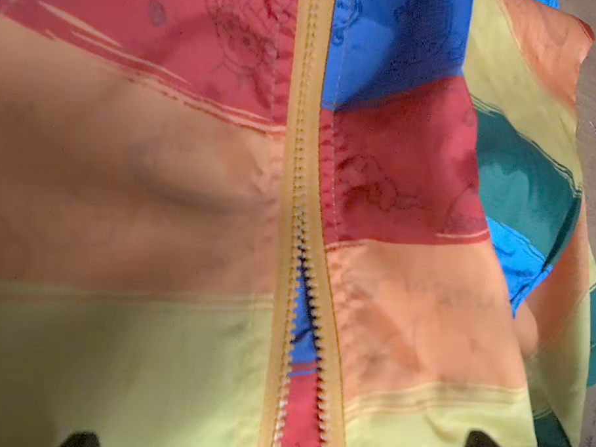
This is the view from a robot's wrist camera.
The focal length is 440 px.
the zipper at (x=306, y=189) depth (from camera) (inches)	6.3
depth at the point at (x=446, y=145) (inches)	6.1
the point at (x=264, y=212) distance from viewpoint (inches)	5.8
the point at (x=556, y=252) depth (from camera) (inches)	9.6
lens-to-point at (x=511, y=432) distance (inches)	7.2
